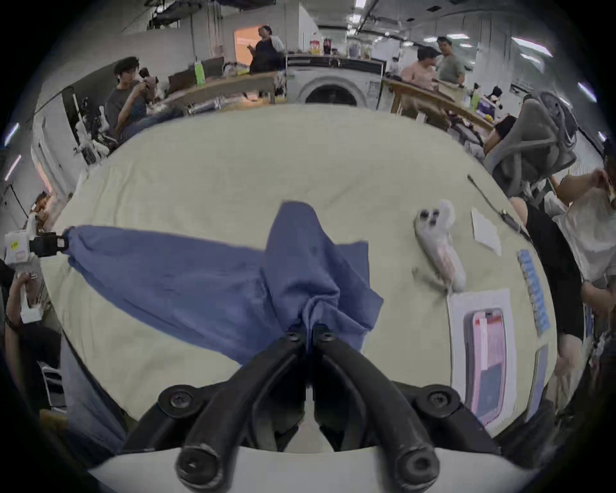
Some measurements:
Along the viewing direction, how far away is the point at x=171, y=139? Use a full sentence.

From the lens, the point at x=171, y=139 is about 510 mm away.

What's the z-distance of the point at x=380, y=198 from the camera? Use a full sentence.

Along the camera's viewing axis, the point at x=380, y=198 is 276 mm out.

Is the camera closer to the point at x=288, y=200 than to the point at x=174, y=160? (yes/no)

yes

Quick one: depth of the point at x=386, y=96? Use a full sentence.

The z-distance from the camera to the point at x=386, y=96 is 831 mm.

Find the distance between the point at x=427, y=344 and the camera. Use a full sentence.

Seen from the camera, the point at x=427, y=344 lies at a depth of 152 mm.

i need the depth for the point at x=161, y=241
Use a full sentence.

From where the picture was taken, the point at x=161, y=241 is about 214 mm away.

